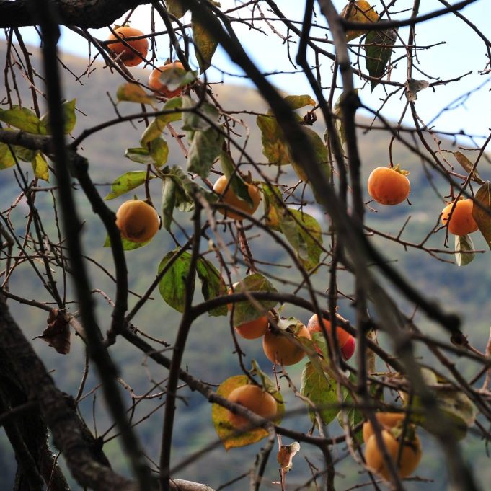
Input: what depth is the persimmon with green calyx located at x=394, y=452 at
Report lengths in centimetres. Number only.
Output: 117
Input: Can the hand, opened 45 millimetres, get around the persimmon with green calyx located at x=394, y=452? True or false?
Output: False.
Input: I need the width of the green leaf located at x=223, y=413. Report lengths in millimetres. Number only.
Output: 76
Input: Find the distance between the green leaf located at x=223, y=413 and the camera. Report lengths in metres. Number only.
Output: 1.34
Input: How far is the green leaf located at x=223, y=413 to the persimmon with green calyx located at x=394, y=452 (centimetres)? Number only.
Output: 27
